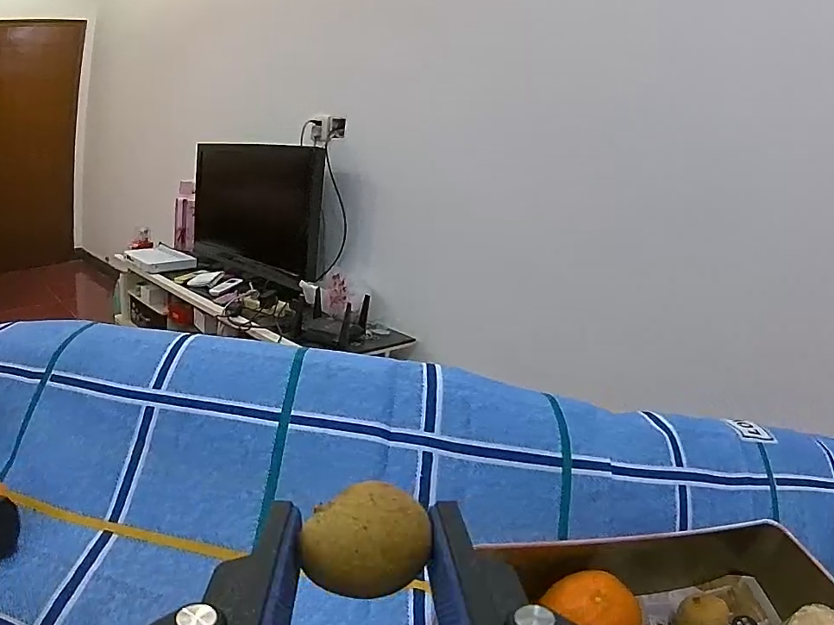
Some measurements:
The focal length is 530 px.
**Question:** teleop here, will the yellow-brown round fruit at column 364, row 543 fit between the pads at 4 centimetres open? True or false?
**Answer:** True.

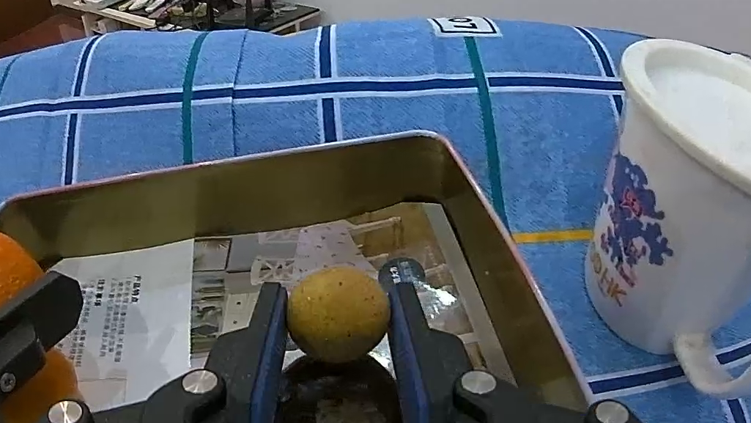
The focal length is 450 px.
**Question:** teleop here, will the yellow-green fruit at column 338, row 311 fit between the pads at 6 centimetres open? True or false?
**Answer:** True.

